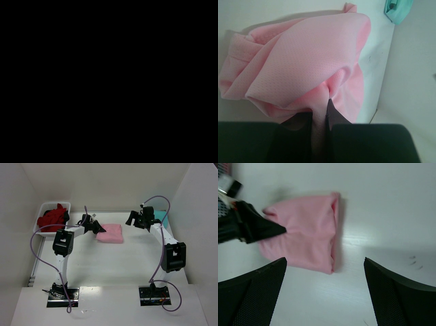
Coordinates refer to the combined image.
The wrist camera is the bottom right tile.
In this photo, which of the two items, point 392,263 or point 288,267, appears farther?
point 288,267

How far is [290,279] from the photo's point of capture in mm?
389

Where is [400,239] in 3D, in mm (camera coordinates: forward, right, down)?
(251, 134, -9)

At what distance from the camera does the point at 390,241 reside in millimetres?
260

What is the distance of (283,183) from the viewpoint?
0.381m

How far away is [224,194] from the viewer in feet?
0.963

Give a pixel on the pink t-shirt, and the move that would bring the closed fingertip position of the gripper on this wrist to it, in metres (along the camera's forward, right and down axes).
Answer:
(302, 237), offset (0.174, -0.059, -0.033)

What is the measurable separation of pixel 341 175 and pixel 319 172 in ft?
0.200

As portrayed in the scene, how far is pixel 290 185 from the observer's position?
14.54 inches

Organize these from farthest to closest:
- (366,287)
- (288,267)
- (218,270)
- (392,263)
1. (218,270)
2. (288,267)
3. (366,287)
4. (392,263)

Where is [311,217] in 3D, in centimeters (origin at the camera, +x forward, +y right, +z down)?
(31.1, -4.3, -6.0)

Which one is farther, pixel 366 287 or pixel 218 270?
pixel 218 270

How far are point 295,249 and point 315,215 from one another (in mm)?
95

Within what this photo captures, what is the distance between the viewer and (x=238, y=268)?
51.7 cm

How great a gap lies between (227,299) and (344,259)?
0.843ft

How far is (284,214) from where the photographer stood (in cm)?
33.6

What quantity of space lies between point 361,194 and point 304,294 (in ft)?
0.960

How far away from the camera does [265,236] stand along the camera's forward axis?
329mm
